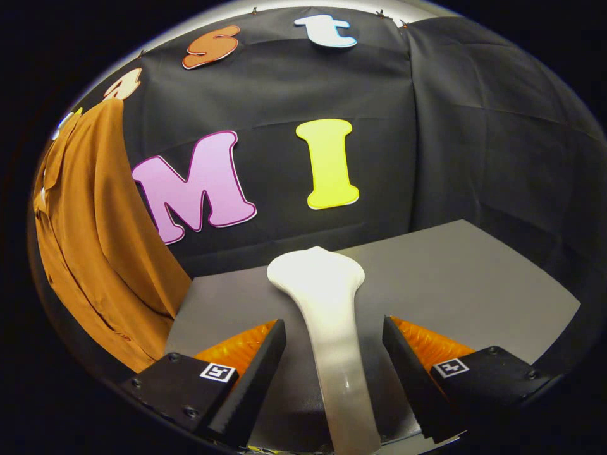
Operator: the point at 372,304 further from lens than the point at 221,150
(A) No (B) Yes
Robot: A
Operator: the bare grey table at 461,284 further from lens than the point at 269,299
(A) Yes (B) No
Robot: B
Operator: the point at 379,196 further from lens than the point at 292,174
(A) Yes (B) No
Robot: A
Operator: the point at 293,330 further from lens than the point at 305,191
(A) Yes (B) No
Robot: B
